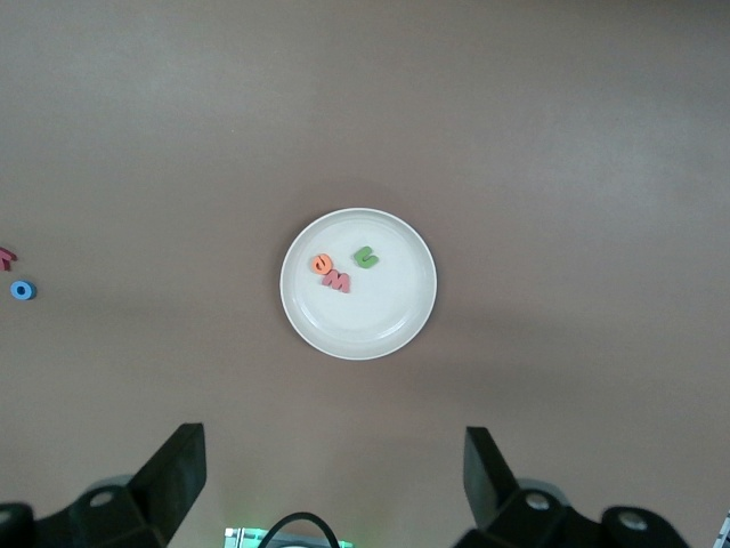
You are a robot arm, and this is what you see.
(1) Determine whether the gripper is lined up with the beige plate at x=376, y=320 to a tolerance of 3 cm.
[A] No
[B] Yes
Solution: [A]
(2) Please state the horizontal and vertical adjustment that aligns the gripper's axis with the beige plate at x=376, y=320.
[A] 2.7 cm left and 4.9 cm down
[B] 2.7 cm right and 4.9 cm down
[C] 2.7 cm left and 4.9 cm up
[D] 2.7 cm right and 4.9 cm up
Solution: [B]
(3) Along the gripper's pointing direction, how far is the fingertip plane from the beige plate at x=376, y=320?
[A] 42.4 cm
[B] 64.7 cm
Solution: [A]
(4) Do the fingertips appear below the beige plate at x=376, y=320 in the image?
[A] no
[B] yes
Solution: [B]
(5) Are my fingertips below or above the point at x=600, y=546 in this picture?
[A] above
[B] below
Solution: [A]
